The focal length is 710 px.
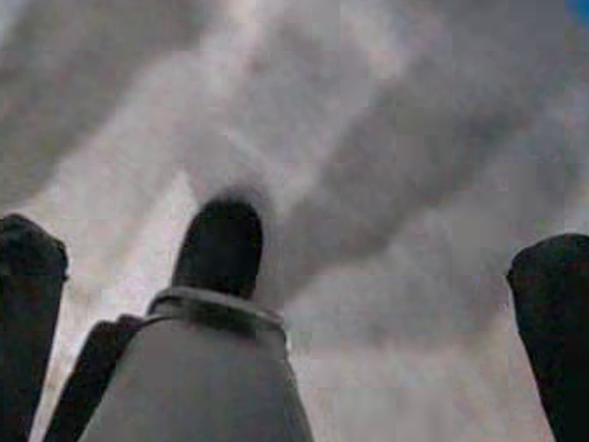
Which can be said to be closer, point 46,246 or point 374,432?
point 46,246

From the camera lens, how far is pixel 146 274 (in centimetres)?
60.5

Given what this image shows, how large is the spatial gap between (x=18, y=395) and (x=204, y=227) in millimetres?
518

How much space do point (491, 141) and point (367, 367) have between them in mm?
226

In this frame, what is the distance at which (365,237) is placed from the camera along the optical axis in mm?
629

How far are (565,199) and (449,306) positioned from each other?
0.14m

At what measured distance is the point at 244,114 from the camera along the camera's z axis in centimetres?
61.1

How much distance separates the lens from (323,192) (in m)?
0.62

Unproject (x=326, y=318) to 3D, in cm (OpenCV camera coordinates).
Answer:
(2.7, 8.5, 62.7)

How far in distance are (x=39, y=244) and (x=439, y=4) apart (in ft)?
1.93

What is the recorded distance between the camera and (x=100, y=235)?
1.963 ft

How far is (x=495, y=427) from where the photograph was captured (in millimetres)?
650

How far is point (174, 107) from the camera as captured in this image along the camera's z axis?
1.978ft

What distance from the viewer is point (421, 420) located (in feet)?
2.10

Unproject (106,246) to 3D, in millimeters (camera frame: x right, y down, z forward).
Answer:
(-162, 22, 599)

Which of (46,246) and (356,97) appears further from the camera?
(356,97)

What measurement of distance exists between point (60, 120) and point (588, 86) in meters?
0.46

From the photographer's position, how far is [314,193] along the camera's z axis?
62.2 cm

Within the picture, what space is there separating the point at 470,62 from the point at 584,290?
0.57 m

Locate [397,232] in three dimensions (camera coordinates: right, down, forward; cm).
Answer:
(8.8, 1.0, 63.2)
